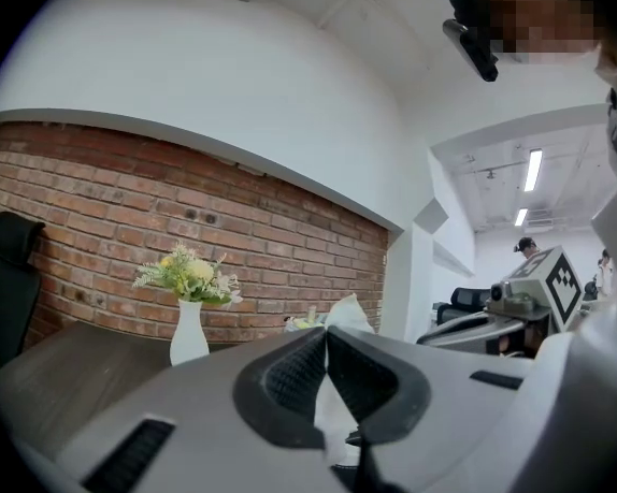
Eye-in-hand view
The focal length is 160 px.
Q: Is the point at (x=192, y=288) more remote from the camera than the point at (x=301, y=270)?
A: No.
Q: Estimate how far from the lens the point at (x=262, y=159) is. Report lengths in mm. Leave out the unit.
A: 522
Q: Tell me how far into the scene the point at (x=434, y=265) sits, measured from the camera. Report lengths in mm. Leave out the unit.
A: 1764
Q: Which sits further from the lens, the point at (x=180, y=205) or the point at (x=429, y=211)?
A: point at (x=429, y=211)
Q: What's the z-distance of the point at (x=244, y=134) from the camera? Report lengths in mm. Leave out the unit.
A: 473
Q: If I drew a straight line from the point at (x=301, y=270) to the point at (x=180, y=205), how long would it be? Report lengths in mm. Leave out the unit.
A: 533
